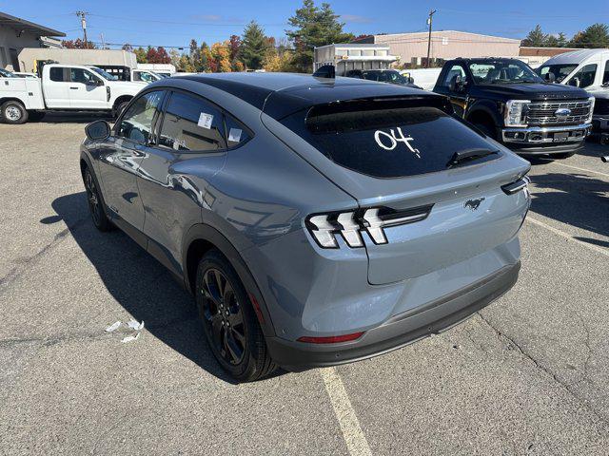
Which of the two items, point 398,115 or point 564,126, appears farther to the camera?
point 564,126

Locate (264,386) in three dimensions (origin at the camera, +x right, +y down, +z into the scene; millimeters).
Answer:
(-238, 931, 2703)

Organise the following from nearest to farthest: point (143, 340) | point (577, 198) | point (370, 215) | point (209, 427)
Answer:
point (370, 215)
point (209, 427)
point (143, 340)
point (577, 198)

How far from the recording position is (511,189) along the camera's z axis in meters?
2.60

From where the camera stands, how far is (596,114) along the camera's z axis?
10492mm

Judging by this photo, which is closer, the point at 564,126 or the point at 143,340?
the point at 143,340

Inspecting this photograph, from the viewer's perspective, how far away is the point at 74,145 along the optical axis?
1198 cm

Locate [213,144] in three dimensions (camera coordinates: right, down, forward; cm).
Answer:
(-54, -50, 273)

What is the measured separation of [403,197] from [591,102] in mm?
8250

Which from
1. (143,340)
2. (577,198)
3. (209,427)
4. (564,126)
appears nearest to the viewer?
(209,427)

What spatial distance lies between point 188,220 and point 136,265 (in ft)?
6.00

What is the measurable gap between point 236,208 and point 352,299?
755 millimetres

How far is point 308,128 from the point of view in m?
2.36

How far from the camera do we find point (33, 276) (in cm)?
415

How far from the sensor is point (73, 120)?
18250mm

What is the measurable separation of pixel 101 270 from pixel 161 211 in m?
1.48

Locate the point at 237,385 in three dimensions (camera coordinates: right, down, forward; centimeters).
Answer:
(-40, 93, 271)

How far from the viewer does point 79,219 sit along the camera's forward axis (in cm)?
574

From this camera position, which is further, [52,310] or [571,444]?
[52,310]

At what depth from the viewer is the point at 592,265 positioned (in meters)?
4.33

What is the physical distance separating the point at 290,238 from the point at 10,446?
1.74 meters

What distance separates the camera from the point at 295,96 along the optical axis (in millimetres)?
2559

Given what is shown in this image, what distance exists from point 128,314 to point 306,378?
5.05 feet
